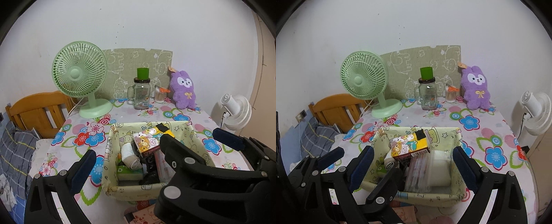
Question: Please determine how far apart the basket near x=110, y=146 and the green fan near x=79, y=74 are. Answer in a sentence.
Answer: It's about 260 mm.

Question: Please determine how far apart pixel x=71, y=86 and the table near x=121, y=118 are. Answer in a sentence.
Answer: It's about 236 mm.

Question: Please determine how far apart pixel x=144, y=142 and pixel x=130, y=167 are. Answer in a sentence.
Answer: It's about 59 mm.

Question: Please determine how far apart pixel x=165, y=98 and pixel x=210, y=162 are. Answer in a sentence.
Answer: It's about 494 mm.

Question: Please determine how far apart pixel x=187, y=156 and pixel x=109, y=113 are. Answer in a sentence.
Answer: It's about 435 mm.

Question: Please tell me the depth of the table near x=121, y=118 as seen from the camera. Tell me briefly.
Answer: Around 435 mm.

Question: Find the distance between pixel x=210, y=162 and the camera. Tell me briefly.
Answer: 154 mm, roughly.

